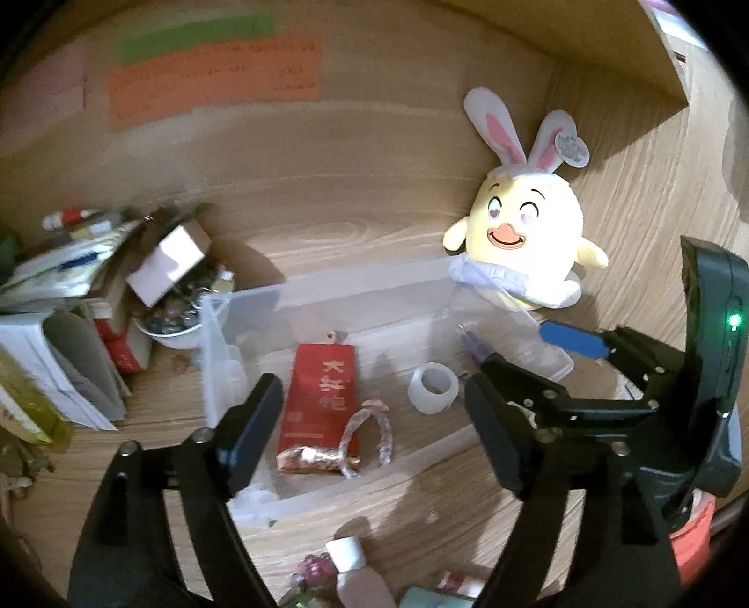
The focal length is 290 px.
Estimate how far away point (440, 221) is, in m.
0.376
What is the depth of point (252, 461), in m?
0.078
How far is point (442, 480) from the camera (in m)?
0.187
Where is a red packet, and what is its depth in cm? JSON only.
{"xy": [321, 404], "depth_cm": 21.0}
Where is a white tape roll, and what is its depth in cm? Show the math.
Pixel: (433, 389)
Edge pixels: (424, 413), (443, 365)
Size in the image = sqrt((443 - 424)^2 + (413 - 365)^2) = 52 px
Actual size ≈ 4.3 cm
Depth = focal length * actual size / size in the image = 290 * 4.3 / 52 = 24.0 cm
